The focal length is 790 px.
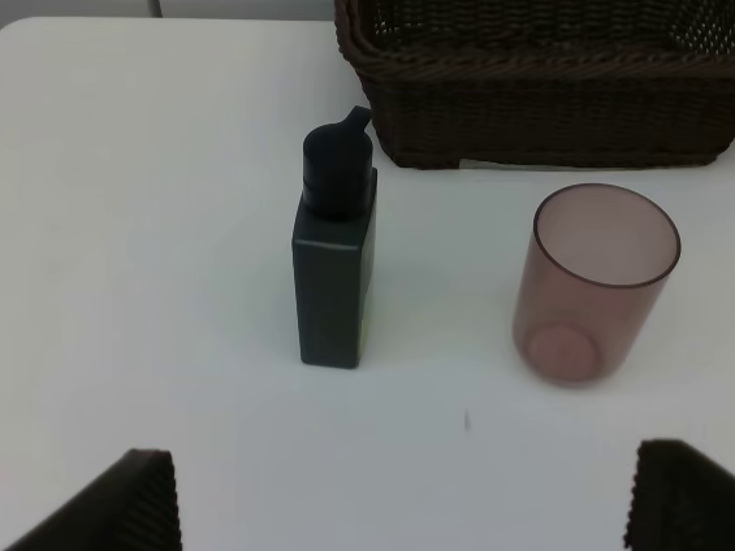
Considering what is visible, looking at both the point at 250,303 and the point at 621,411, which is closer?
the point at 621,411

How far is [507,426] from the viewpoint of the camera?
42.0 centimetres

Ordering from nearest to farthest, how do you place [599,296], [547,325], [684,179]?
[599,296] → [547,325] → [684,179]

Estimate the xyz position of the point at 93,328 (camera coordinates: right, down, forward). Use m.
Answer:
(-0.157, 0.030, 0.459)

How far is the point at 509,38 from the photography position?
63.9 centimetres

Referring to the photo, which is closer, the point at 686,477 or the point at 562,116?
the point at 686,477

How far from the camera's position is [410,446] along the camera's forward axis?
412 millimetres

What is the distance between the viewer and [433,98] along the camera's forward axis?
486 millimetres

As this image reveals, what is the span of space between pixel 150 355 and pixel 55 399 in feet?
0.17

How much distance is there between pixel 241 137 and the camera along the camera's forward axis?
569 mm

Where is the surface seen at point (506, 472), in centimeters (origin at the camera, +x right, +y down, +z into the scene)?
(7.1, 10.0, 40.4)

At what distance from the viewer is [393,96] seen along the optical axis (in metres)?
0.49

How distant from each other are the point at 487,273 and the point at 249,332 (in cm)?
15.0

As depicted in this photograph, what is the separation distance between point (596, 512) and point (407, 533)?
0.09 meters

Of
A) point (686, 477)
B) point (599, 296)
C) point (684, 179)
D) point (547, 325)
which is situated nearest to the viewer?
point (686, 477)

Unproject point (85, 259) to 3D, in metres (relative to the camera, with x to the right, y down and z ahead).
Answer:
(-0.174, -0.010, 0.492)

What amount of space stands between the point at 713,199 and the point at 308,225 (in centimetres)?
30.8

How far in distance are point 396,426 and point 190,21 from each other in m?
0.41

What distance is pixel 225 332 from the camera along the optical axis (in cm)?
45.8

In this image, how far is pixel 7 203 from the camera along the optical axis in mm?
522

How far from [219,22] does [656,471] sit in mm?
623

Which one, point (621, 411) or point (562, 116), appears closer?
point (621, 411)

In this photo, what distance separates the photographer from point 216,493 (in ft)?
1.29
